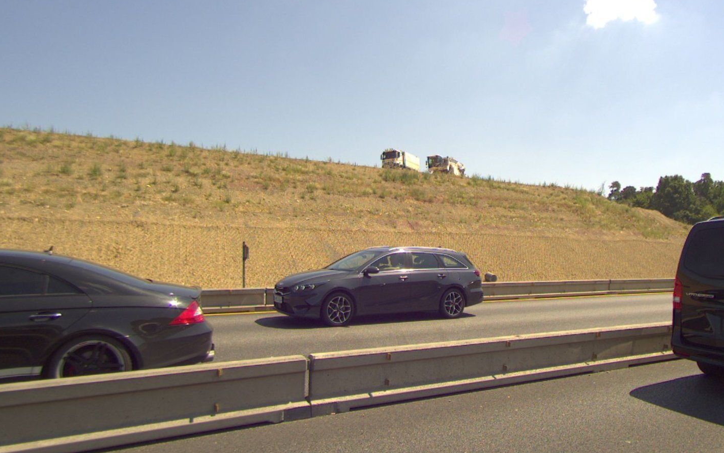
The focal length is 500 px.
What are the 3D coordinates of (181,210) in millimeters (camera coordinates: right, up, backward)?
(-13265, 1078, -38405)

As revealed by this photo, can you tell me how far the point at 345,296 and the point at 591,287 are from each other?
34.8 feet

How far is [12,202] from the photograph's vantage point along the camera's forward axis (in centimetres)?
3374

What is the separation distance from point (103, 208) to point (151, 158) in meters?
13.8

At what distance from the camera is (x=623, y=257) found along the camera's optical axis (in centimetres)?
5336

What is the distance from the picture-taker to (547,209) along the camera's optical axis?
221ft

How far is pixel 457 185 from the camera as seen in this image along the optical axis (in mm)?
65129

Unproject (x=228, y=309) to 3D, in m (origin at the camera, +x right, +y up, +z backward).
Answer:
(-1.41, -0.85, -5.41)

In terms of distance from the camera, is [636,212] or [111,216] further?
[636,212]

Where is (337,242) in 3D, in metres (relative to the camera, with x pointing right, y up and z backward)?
(-1.94, -1.24, -40.16)

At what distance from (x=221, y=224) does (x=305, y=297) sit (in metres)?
29.9

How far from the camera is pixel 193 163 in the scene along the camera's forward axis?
5002 centimetres

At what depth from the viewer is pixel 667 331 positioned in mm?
4561

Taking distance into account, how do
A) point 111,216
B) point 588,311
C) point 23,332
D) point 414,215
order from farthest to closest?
point 414,215 → point 111,216 → point 588,311 → point 23,332

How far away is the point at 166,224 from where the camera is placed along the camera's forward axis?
119 feet

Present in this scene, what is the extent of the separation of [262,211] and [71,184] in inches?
594

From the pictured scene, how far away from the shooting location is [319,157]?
61325 millimetres

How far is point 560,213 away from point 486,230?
78.1 feet

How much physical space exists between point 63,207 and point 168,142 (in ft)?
62.1

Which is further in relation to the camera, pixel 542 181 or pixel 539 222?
pixel 542 181

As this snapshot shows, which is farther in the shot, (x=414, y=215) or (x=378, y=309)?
(x=414, y=215)

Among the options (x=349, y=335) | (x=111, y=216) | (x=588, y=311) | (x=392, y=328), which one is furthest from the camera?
(x=111, y=216)

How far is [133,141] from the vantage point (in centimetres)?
5023
